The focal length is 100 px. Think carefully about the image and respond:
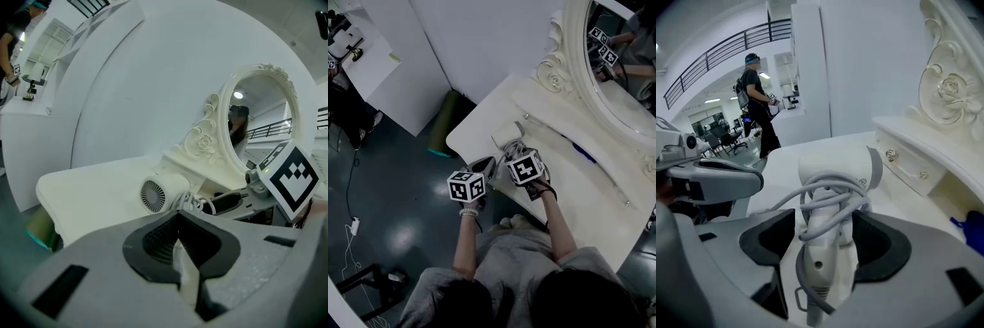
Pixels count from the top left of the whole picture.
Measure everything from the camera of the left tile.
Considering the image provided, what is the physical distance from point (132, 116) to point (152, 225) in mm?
549

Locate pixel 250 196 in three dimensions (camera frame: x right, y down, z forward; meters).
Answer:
(0.127, 0.050, 0.107)

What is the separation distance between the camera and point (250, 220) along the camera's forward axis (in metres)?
0.085

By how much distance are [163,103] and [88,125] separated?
0.577m

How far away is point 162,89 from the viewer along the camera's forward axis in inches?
16.74

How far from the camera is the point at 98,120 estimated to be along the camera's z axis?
566mm

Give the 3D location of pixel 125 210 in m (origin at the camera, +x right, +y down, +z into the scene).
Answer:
(-0.073, 0.087, 0.166)

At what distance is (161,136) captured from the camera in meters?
0.462

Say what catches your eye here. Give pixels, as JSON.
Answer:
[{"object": "dryer", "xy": [162, 194]}]

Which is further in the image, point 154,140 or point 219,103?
point 154,140

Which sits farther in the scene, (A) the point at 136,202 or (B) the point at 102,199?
(A) the point at 136,202

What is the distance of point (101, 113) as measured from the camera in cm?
55.3

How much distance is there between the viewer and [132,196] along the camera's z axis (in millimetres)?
209

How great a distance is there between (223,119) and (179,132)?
0.673ft

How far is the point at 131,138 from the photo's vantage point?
513 millimetres

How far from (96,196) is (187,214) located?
16.4 centimetres

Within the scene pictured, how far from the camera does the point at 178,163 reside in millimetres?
309

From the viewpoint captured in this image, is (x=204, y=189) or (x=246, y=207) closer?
(x=246, y=207)
